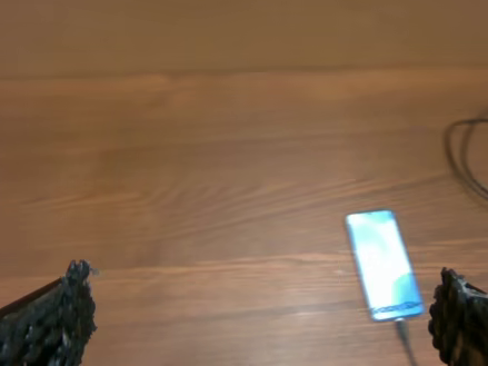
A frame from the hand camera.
After spinning the image half a turn, is the phone on the left-hand side? Return JSON.
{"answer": "yes"}
Which way should a virtual pan shift the view, left or right, so that the phone drifts toward the edge? Return JSON.
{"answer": "left"}
